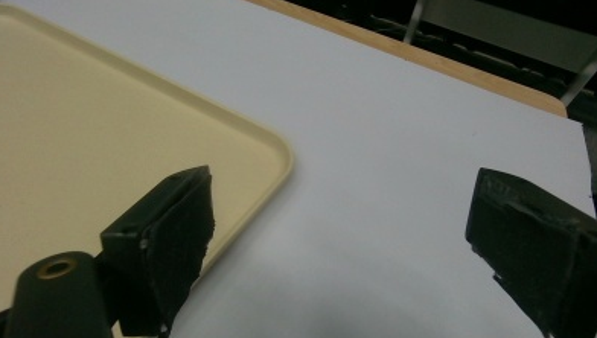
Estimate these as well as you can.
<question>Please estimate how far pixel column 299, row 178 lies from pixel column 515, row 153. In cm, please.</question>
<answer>roughly 20.5 centimeters</answer>
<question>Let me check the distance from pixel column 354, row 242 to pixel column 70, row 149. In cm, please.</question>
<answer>The distance is about 20.6 centimeters.</answer>
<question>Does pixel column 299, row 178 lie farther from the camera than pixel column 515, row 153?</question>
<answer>No</answer>
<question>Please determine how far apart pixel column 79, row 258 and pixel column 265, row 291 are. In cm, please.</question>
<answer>Somewhere around 13.1 centimeters.</answer>
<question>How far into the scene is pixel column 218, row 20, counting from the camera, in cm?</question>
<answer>About 41.2 centimeters.</answer>
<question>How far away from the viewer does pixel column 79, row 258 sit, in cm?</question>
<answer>Roughly 6.4 centimeters from the viewpoint.</answer>
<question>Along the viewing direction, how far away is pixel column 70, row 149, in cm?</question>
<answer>It's roughly 23.6 centimeters from the lens.</answer>
